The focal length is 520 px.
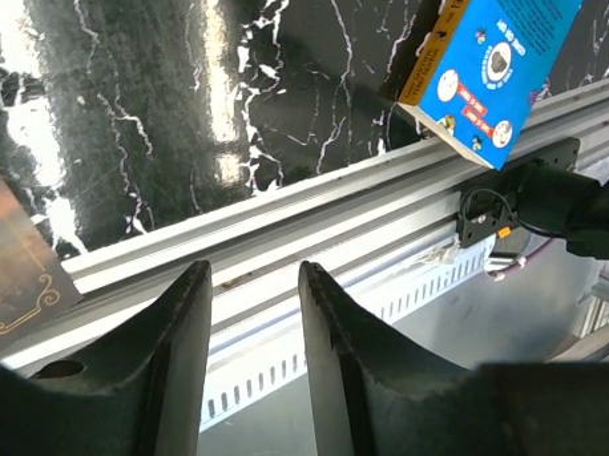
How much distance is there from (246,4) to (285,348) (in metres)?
0.250

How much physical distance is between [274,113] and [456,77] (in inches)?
5.91

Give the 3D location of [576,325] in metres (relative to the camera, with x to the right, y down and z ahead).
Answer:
(0.423, 0.151, 0.844)

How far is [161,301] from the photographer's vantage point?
108 mm

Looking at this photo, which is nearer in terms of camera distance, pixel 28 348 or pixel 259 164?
pixel 28 348

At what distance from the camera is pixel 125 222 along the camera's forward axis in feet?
0.909

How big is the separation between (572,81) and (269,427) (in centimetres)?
45.0

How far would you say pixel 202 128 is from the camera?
28.5 centimetres

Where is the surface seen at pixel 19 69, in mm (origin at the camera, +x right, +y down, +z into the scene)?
(-125, -69, 215)

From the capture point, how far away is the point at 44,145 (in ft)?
0.767

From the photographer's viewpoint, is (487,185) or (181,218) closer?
(181,218)

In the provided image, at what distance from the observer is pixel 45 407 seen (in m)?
0.038

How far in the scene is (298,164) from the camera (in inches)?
13.49

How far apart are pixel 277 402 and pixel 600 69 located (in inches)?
19.07

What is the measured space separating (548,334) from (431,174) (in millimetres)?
459

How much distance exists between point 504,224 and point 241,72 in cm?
35.7

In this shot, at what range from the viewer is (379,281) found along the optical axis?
1.483 feet

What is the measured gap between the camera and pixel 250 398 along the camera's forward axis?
0.399 meters

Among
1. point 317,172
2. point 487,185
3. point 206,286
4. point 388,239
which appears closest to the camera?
point 206,286

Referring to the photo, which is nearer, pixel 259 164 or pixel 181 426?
pixel 181 426

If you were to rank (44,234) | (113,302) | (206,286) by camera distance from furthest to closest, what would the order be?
(113,302) → (44,234) → (206,286)

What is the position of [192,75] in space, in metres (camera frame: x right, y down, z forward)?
(-0.060, -0.081, 0.269)

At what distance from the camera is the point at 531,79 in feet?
1.438
